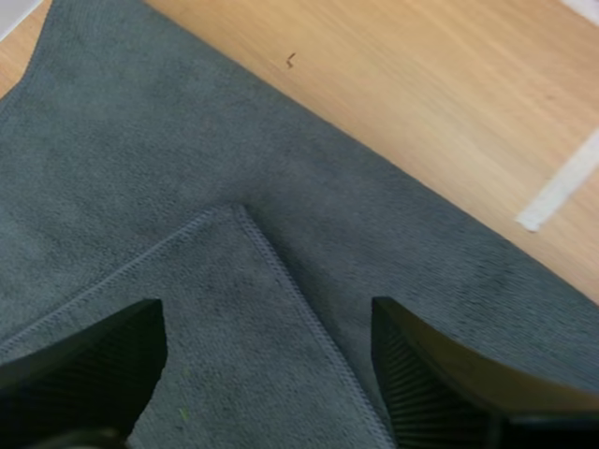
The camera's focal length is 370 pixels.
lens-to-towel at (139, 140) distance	198 mm
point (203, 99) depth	195 mm
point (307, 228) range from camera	184 mm
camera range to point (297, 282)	181 mm
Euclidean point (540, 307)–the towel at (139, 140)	222 mm
